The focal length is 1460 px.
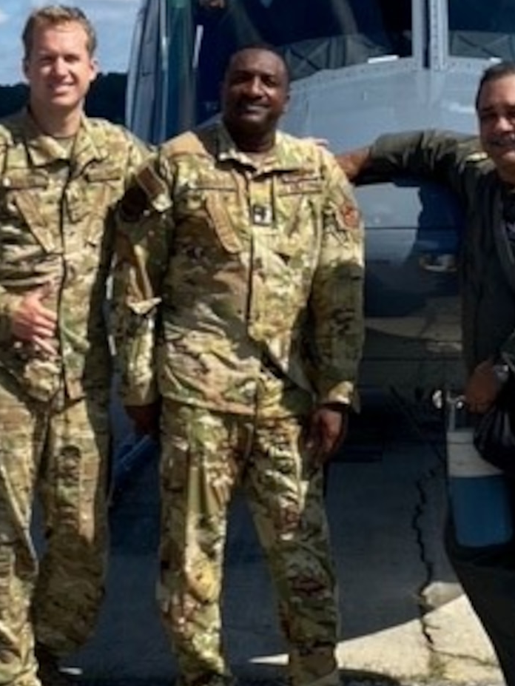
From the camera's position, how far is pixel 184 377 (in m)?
3.49

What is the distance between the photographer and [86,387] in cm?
369

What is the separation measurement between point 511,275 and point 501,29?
1.73 meters

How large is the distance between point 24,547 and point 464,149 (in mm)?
1489

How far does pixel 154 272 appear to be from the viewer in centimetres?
356

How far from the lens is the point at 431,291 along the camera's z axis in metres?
3.68

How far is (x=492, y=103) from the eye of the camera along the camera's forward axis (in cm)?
328

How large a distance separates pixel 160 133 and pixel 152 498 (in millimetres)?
1789

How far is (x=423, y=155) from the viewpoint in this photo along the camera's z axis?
3737 mm

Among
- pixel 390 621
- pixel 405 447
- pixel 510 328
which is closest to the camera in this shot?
pixel 510 328

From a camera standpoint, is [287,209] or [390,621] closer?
[287,209]

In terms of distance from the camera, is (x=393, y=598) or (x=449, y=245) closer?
(x=449, y=245)

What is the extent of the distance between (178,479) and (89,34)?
1111 millimetres

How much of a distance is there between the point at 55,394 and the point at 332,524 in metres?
2.20

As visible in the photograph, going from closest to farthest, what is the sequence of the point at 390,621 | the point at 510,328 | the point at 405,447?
the point at 510,328, the point at 390,621, the point at 405,447

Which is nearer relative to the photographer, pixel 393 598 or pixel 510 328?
pixel 510 328

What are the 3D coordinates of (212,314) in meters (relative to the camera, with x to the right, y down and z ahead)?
(-0.11, -0.07, 3.51)

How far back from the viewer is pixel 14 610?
12.2 ft

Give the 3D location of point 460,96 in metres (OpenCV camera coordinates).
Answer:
(0.60, -0.72, 4.23)

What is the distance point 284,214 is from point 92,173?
1.67 feet

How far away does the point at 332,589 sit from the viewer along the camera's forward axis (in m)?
3.60

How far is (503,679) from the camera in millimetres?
3921

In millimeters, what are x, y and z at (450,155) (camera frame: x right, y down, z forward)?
(492, -478, 3682)
